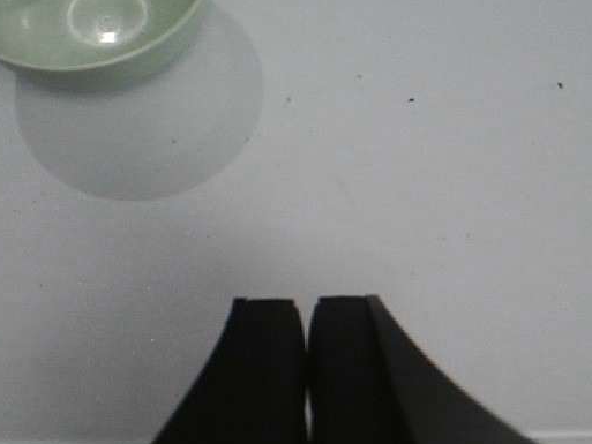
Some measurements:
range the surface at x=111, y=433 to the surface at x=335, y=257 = 5.2 in
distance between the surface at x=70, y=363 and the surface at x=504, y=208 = 9.2 in
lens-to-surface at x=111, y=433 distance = 10.5 in
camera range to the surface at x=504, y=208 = 12.1 in
